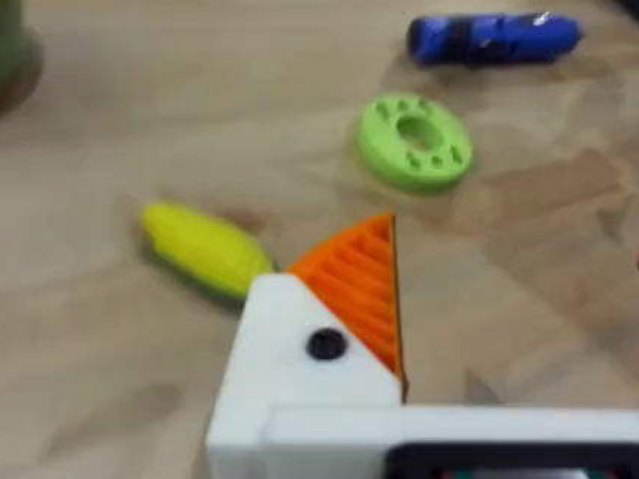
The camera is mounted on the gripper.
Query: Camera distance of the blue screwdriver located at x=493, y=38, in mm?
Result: 497 mm.
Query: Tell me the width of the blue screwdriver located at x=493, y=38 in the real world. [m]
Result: 0.049 m.
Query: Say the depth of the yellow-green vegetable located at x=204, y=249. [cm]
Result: 28.2 cm.
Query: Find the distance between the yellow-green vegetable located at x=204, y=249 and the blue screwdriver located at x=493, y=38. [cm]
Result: 33.6 cm.
